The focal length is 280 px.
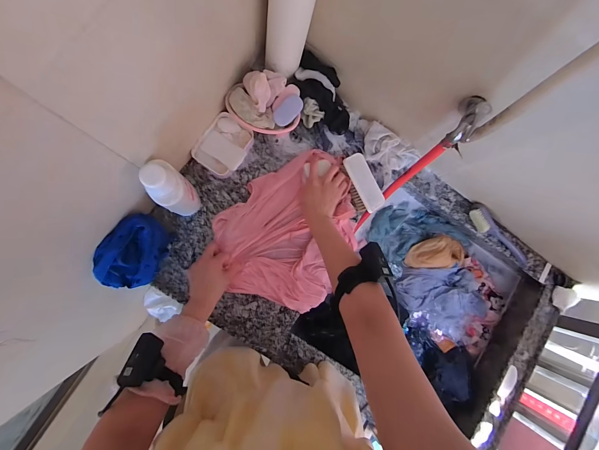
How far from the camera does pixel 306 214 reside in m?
0.63

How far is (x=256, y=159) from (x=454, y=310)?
718mm

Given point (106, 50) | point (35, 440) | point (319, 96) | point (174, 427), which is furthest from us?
point (35, 440)

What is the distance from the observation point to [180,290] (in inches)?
23.87

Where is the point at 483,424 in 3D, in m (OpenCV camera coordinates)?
(0.467, 0.507, 0.715)

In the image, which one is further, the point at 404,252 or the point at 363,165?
the point at 404,252

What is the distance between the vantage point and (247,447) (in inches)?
11.35

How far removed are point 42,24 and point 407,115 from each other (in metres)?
0.59

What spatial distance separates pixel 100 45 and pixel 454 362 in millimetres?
990

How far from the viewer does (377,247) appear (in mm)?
483

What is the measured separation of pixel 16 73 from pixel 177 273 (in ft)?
1.48

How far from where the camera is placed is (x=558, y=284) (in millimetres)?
769

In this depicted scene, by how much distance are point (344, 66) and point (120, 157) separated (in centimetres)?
45.7

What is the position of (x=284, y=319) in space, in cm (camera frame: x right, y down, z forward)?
(-3.4, 21.5, 64.0)

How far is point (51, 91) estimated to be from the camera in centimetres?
25.0

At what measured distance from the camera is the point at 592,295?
0.76 meters

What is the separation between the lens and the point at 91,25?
24.5cm

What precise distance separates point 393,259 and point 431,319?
0.21 m

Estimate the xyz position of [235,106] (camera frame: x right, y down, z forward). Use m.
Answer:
(-0.130, -0.242, 0.576)

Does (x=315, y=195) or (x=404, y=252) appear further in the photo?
(x=404, y=252)

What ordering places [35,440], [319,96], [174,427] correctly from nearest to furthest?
[174,427]
[319,96]
[35,440]

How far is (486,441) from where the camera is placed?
703 millimetres
